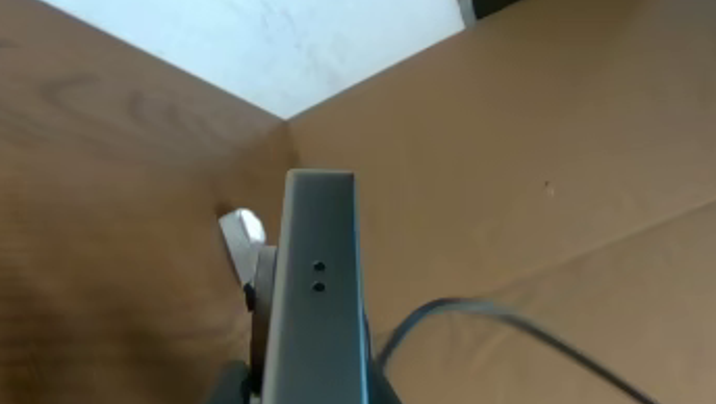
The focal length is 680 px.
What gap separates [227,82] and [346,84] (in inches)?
11.00

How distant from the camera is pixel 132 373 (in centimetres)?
51.0

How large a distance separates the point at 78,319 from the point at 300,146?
30.67 inches

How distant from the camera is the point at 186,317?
2.045 feet

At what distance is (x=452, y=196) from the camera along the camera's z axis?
1.14 m

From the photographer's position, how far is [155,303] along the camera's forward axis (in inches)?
22.92

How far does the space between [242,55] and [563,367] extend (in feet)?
2.23

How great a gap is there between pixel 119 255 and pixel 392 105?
0.71 meters

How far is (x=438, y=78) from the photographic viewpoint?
1.16 metres

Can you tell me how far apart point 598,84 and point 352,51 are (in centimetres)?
38.8

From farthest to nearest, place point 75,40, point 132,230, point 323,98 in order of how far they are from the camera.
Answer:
point 323,98
point 75,40
point 132,230

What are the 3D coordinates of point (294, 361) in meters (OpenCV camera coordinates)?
(-0.008, 0.019, 0.083)

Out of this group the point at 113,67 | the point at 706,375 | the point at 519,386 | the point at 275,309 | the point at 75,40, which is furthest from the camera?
the point at 519,386

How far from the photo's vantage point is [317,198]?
11.1 centimetres

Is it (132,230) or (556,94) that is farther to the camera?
(556,94)

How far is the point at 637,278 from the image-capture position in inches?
41.51

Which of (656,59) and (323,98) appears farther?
(323,98)

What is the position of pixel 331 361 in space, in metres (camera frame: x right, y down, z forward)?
(-0.003, 0.019, 0.083)

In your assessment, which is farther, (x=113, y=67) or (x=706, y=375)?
(x=706, y=375)

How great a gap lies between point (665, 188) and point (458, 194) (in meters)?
0.30

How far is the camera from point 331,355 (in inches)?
3.30

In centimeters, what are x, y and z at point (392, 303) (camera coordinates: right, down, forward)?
(5.4, 16.8, 116.6)

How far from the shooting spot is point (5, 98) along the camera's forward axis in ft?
1.62
